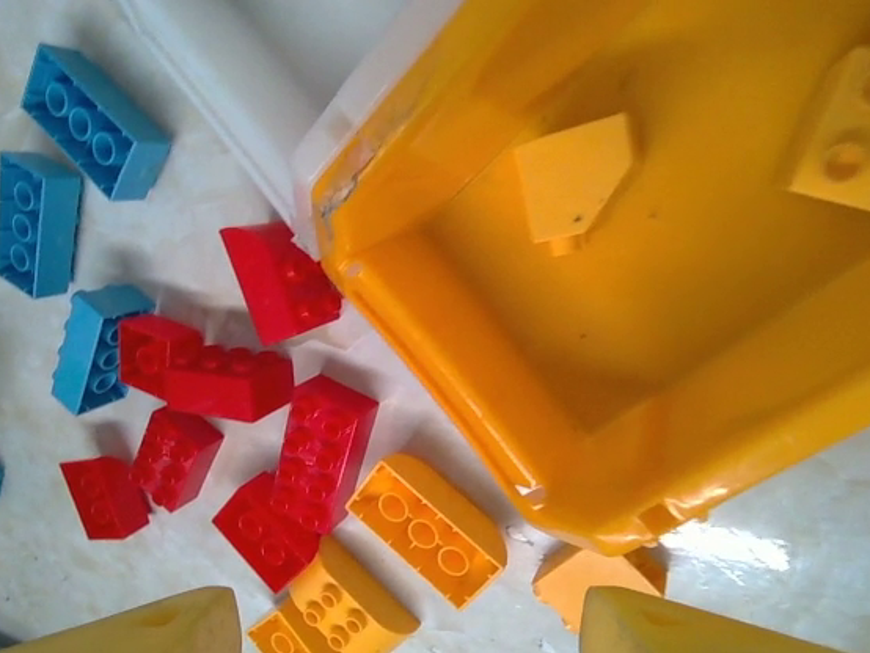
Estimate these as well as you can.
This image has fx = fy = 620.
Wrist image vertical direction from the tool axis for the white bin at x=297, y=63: up
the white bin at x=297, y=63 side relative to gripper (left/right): left
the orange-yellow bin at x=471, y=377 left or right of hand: right
